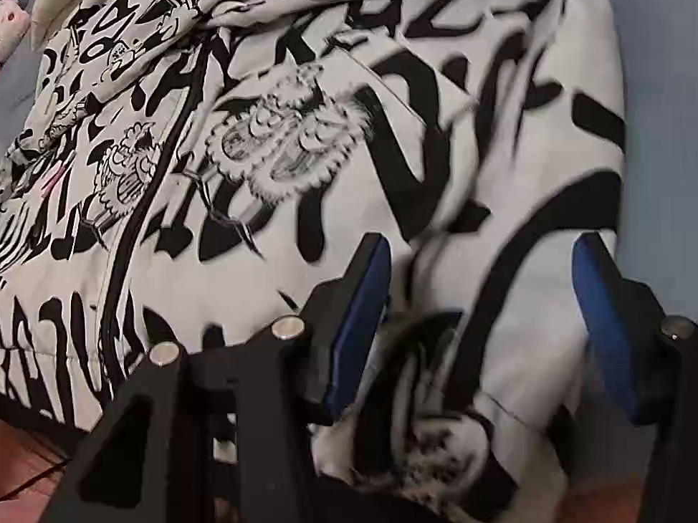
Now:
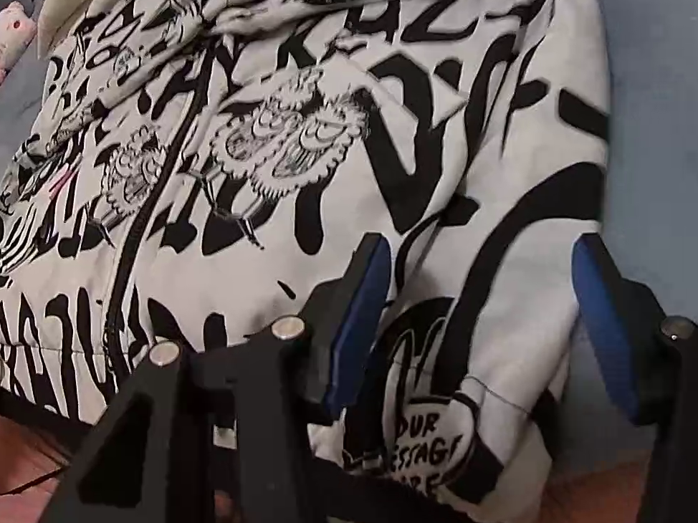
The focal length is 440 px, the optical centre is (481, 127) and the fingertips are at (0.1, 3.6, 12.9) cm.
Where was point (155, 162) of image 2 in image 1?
[150, 160]
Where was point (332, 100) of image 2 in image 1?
[332, 98]
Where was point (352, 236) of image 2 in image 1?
[354, 240]
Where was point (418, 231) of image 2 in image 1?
[426, 239]
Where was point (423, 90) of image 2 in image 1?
[429, 89]
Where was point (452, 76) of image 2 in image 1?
[458, 74]
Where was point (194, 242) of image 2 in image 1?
[190, 247]
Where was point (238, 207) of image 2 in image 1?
[236, 211]
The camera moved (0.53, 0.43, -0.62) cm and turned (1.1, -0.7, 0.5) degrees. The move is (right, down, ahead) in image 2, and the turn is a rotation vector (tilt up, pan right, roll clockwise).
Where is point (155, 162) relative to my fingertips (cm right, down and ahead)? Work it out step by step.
In image 1: (150, 160)
Lens distortion: too large to triangulate
Depth by eye ≈ 22.9 cm
Right of the camera ≈ -21.3 cm
Down from the camera ≈ 2.3 cm
From the fingertips = (right, down, depth) - fingertips = (-21.3, 2.3, 22.9) - (0.1, 3.6, 12.9) = (-21.4, -1.3, 10.0) cm
If I closed now, would that point be between the fingertips? no
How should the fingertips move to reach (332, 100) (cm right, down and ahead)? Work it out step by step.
In image 1: (332, 98)
Lens distortion: small
Without the rotation = (332, 98) rotated by (-1.1, 0.7, -0.5) degrees = (338, 108)
Shift in y = 108 - 100 = 8 px, too small to triangulate
Depth by eye ≈ 20.4 cm
Right of the camera ≈ -7.3 cm
Down from the camera ≈ -1.3 cm
From the fingertips = (right, down, depth) - fingertips = (-7.3, -1.3, 20.4) - (0.1, 3.6, 12.9) = (-7.4, -4.9, 7.5) cm
If I closed now, would that point be between the fingertips? no
